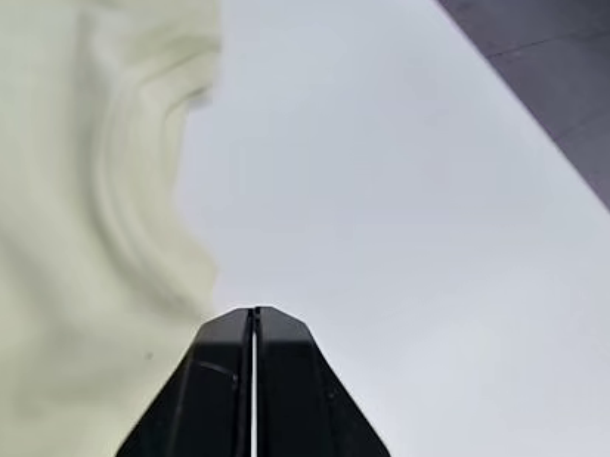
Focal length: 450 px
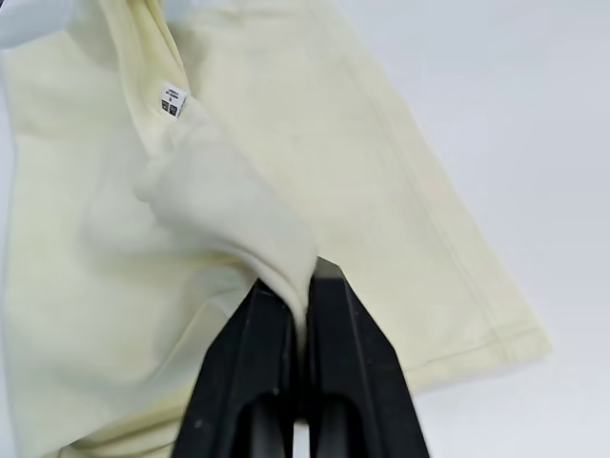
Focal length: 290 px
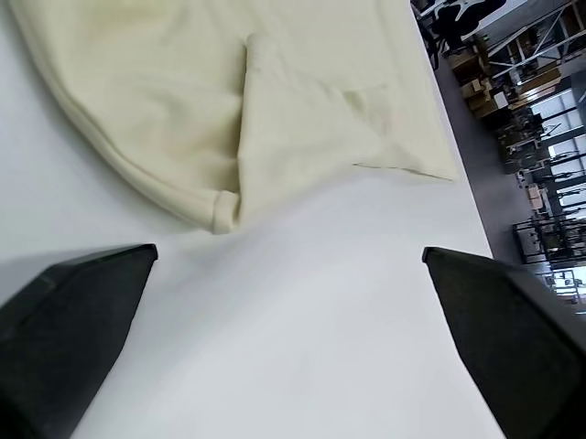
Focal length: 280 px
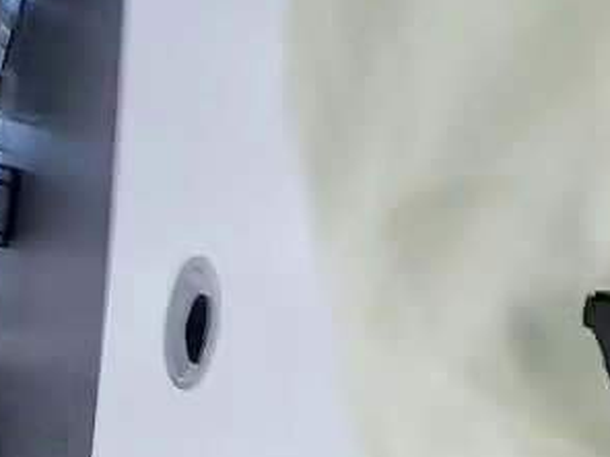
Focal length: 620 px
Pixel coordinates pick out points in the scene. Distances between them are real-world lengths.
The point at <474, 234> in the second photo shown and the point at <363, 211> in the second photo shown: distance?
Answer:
2.6 inches
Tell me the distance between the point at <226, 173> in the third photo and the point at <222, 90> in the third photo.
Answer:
1.7 inches
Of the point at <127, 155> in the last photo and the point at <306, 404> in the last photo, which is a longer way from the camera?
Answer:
the point at <127, 155> in the last photo
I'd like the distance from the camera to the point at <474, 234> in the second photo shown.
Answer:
6.8 inches
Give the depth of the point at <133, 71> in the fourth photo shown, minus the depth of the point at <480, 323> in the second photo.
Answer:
14.0 inches
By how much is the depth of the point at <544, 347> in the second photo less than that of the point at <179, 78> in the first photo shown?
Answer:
3.7 inches
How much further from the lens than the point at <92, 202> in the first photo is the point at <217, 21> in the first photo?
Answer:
3.7 inches
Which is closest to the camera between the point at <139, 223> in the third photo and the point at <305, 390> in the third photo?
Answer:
the point at <139, 223> in the third photo
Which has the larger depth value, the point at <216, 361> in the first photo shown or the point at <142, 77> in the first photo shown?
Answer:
the point at <142, 77> in the first photo shown
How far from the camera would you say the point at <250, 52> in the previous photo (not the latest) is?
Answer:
5.8 inches
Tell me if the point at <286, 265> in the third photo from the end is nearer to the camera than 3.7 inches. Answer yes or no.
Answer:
yes
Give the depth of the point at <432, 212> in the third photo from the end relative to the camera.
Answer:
7.0 inches
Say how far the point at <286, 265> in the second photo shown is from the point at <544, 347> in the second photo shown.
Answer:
6.0 inches
